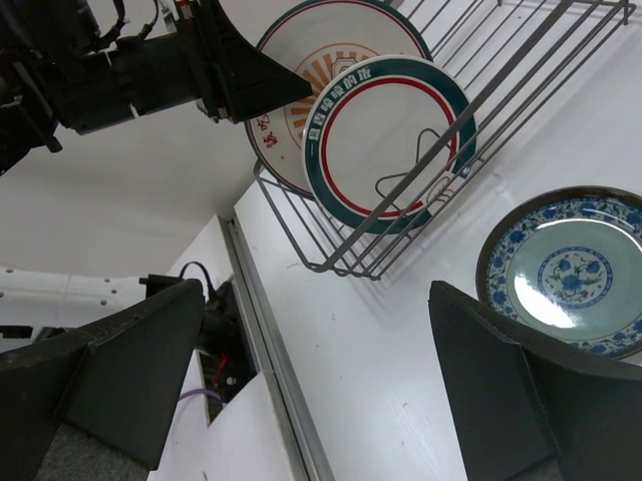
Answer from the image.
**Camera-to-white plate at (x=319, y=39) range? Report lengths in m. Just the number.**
0.362

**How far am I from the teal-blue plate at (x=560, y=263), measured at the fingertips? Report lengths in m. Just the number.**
0.271

